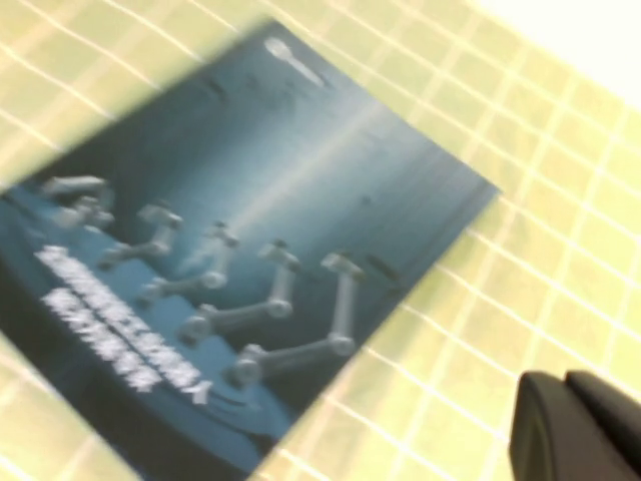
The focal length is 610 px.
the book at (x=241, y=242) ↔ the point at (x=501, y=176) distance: 19.9 cm.
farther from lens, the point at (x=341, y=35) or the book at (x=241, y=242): The point at (x=341, y=35).
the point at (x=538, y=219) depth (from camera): 43.3 cm.
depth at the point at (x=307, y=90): 43.0 cm.
